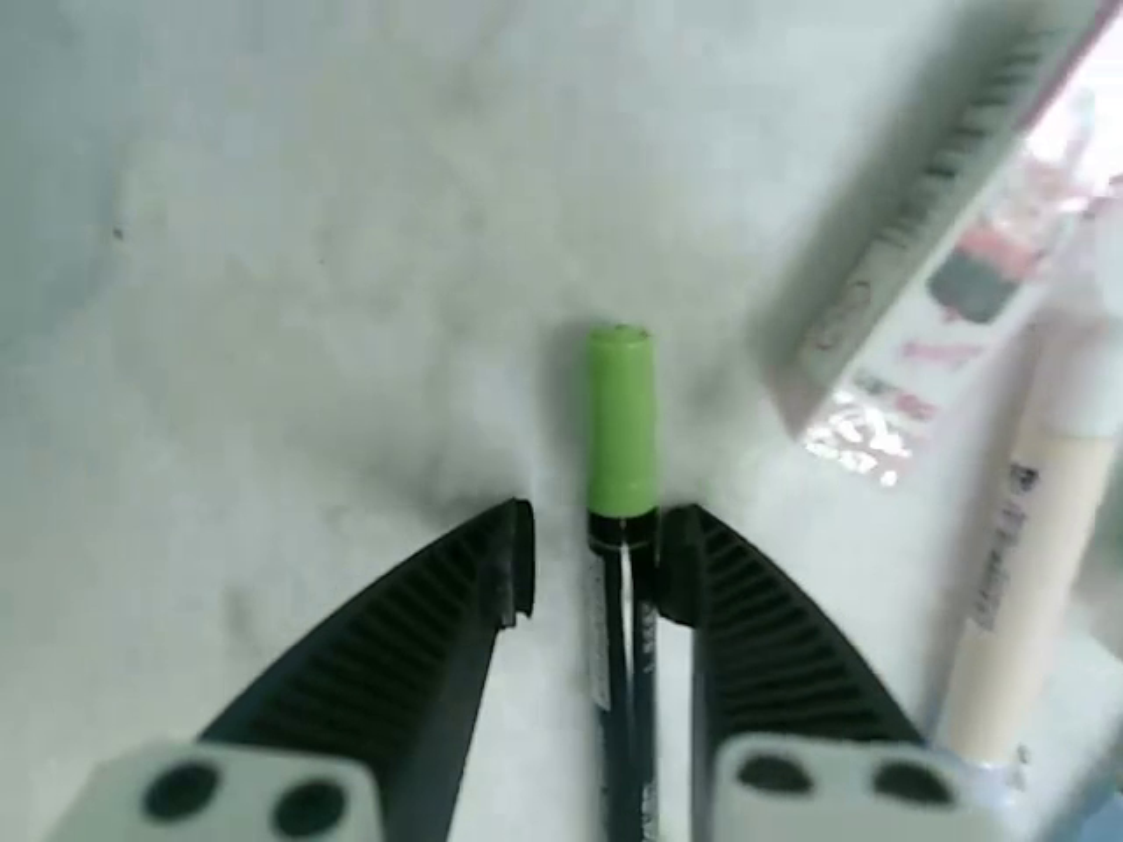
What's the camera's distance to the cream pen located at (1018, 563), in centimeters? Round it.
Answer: 13 centimeters
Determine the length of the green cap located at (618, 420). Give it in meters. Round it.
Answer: 0.03 meters
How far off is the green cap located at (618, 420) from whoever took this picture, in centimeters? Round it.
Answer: 12 centimeters
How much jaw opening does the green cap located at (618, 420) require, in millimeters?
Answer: 10 millimeters
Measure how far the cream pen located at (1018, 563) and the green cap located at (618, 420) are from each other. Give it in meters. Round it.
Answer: 0.07 meters
